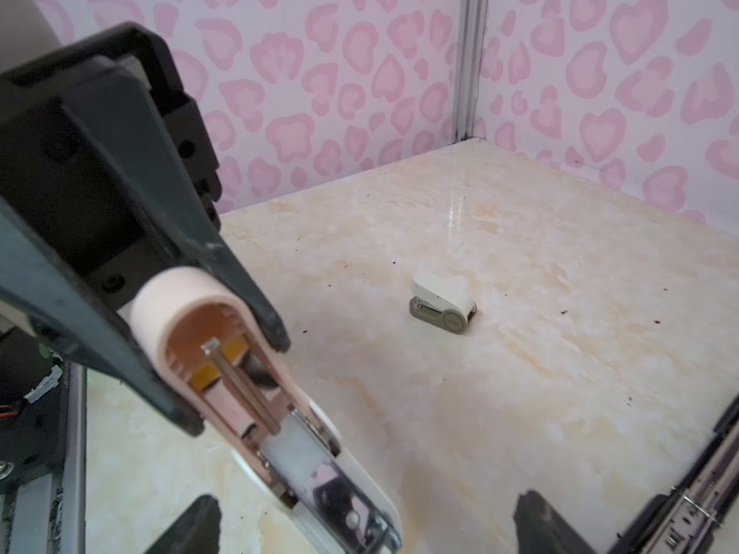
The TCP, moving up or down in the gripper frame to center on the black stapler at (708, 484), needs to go 111 millimeters down.
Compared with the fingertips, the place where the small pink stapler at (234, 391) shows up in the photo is higher.
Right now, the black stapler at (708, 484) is 254 millimeters from the gripper tips.
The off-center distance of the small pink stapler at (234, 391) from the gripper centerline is 33 millimeters left.
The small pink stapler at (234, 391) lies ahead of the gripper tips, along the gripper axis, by 19 millimeters.
